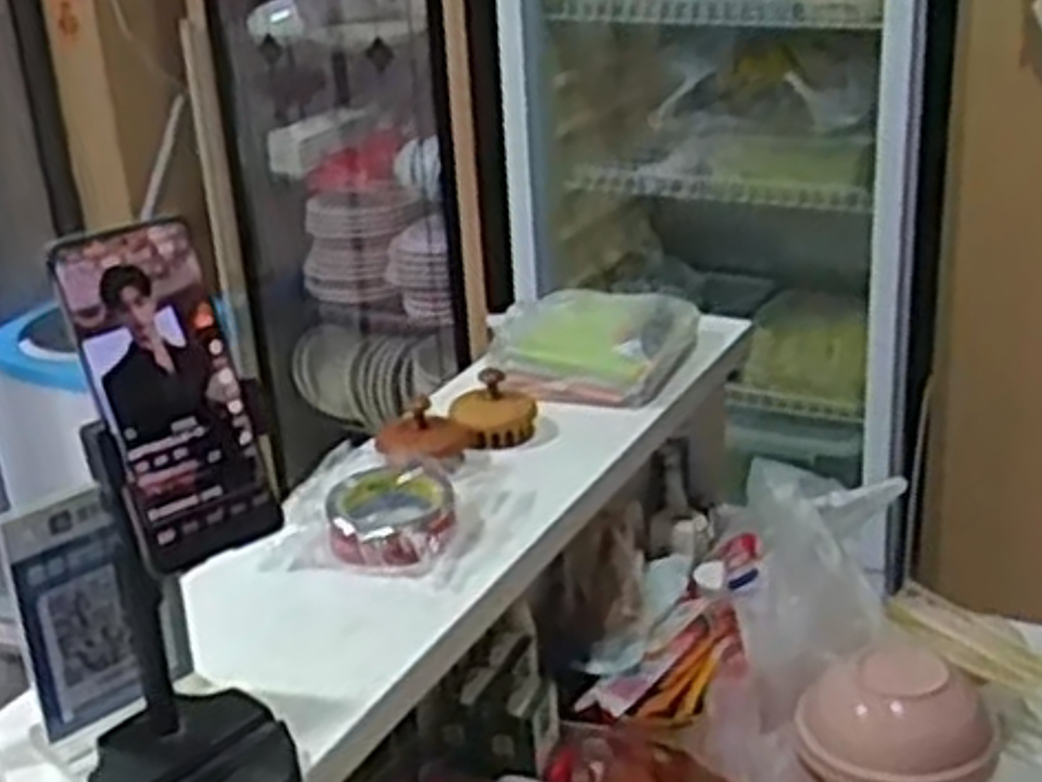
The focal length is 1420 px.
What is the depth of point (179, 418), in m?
0.670
